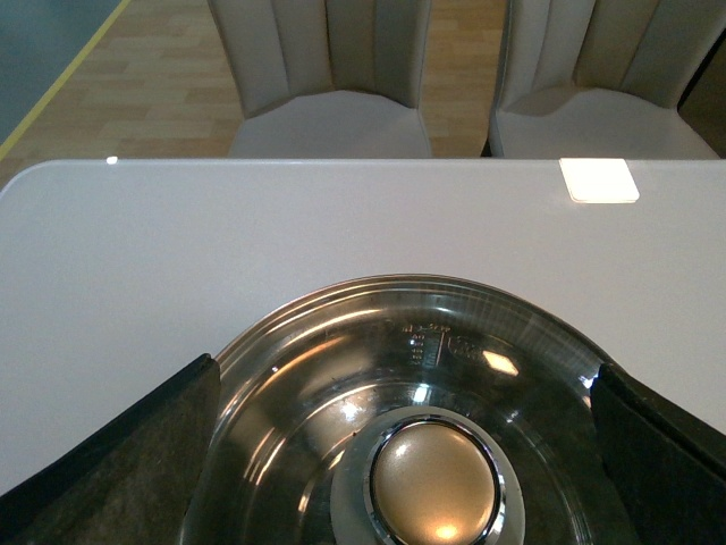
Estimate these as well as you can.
does the knob at (x=437, y=483) sit further than 210 millimetres away from the lens Answer: no
Which has more distance from the camera: the surface at (x=372, y=525) or the surface at (x=102, y=284)? Reply in plain English. Answer: Given the surface at (x=102, y=284) and the surface at (x=372, y=525), the farther one from the lens is the surface at (x=102, y=284).
I want to know how far the surface at (x=406, y=475) is from the camera. Reply in plain English. Answer: The surface at (x=406, y=475) has a depth from the camera of 145 millimetres.
